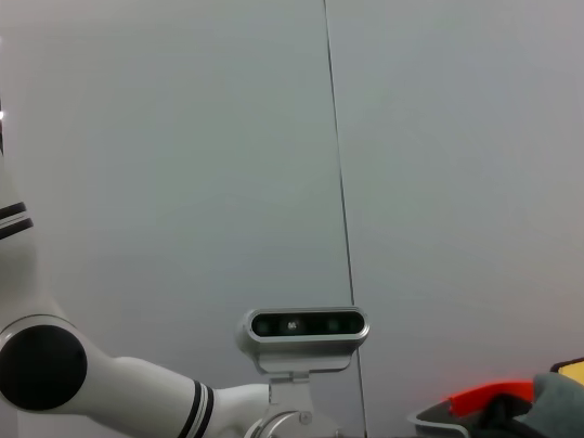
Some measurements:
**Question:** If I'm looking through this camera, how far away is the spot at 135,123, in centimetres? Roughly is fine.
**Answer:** 77

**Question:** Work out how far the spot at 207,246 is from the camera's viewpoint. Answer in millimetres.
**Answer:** 766

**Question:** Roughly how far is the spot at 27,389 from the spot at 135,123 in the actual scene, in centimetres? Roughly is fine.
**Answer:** 40

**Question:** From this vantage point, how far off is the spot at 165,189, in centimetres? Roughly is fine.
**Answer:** 77

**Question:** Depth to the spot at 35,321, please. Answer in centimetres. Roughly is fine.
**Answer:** 45

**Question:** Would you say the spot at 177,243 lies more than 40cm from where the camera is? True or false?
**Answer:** True.

